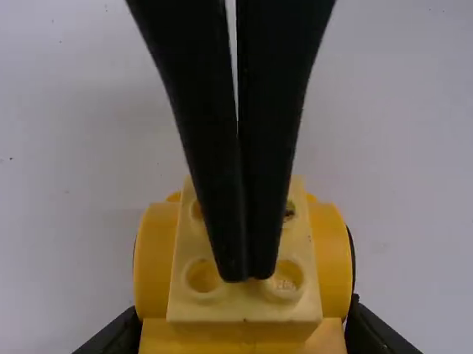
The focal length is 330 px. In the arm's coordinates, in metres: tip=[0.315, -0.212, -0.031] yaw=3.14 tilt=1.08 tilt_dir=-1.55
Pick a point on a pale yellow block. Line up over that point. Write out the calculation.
Pale yellow block: pixel (242, 299)
Going straight down, the gripper lands at: (245, 323)
Offset right in the picture ~ 0.001 m
Offset up in the picture ~ -0.003 m
Picture right, in the arm's axes = (cos(yaw), sin(yaw)) = (cos(3.14), sin(3.14)) = (-1.000, 0.002)
Picture up, in the arm's axes = (-sin(yaw), cos(yaw)) = (-0.002, -1.000)
Move = offset right * picture right + offset up * picture up = 0.001 * (-1.000, 0.002) + (-0.003) * (-0.002, -1.000) = (-0.001, 0.003) m
Target = tip + move = (0.315, -0.212) + (-0.001, 0.003) = (0.314, -0.209) m
Length of the move = sqrt((-0.001)**2 + 0.003**2) = 0.003 m
Already lined up (within 0.02 m)? 0.003 < 0.02, so yes
